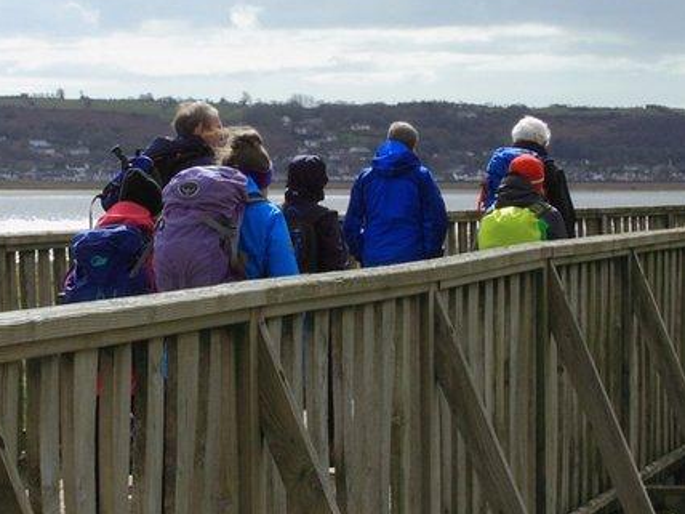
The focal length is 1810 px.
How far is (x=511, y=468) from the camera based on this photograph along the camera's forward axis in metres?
7.92

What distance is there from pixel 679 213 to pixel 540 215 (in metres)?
16.1

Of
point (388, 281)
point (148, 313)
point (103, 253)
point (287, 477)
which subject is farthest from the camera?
point (103, 253)

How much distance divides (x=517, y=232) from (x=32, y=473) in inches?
242

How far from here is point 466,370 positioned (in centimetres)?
675

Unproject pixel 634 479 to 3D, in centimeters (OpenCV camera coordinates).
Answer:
(139, 106, 862)

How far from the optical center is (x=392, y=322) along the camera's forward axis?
639 cm

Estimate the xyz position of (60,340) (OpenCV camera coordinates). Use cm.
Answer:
(-63, 19, 407)

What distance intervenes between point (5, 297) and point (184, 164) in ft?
8.61

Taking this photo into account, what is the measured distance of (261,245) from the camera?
7.16 metres

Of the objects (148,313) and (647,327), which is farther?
(647,327)

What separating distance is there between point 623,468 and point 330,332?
3129 mm

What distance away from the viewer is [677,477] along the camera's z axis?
11.6 meters

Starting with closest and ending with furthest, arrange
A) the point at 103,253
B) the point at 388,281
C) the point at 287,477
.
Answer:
1. the point at 287,477
2. the point at 388,281
3. the point at 103,253

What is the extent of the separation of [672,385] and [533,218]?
1208 millimetres

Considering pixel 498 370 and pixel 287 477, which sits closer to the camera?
pixel 287 477

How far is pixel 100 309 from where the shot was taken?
4242mm

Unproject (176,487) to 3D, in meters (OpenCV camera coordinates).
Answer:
(-0.44, 0.61, 4.84)

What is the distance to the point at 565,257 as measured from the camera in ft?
28.4

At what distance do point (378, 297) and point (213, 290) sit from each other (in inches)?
52.2

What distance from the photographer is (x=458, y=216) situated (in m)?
17.8

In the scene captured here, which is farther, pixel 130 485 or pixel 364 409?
pixel 364 409

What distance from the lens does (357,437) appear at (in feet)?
20.2
